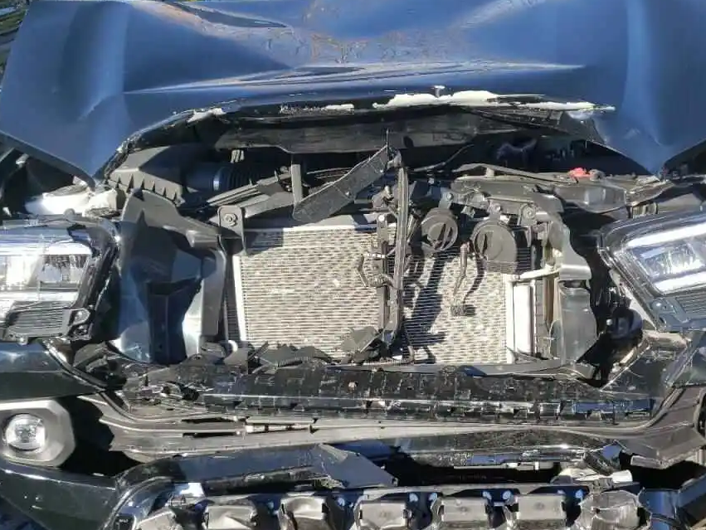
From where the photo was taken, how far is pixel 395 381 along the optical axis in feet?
7.01

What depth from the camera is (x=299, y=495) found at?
199 cm

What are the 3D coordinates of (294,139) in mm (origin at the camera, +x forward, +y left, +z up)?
(2536, 167, 355)

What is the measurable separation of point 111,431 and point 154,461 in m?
0.18

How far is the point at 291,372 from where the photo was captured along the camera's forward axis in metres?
2.20

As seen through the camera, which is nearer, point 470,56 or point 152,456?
point 152,456

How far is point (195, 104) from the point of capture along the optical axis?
8.13ft

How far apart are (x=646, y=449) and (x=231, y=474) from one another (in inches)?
39.3

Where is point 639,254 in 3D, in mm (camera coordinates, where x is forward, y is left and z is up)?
(2187, -713, 27)

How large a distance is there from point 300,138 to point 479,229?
570 millimetres

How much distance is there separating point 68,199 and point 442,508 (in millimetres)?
1455

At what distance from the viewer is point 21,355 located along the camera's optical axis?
2.16 metres

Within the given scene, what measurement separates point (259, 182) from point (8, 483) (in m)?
1.07

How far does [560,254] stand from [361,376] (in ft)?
2.14

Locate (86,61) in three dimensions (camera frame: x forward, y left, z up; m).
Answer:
(2.82, 0.83, 0.63)

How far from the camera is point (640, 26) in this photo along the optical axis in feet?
9.01

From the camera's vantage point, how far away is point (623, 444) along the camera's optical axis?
208 centimetres

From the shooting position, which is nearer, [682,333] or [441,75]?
[682,333]

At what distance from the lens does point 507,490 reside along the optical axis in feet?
6.50

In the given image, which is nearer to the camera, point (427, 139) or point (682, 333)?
point (682, 333)

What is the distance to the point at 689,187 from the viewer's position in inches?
94.7
